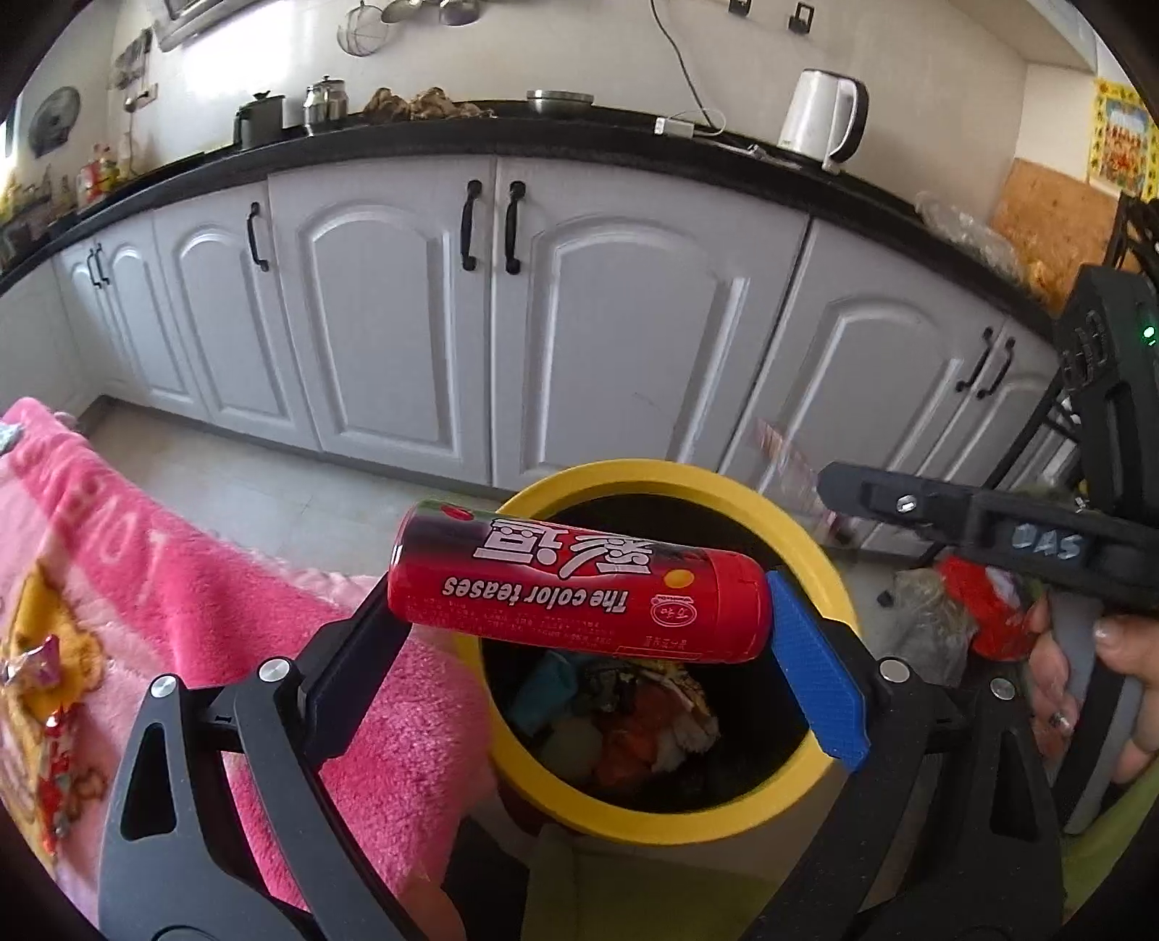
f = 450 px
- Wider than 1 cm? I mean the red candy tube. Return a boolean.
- true
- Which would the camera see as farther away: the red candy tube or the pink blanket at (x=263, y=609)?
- the pink blanket
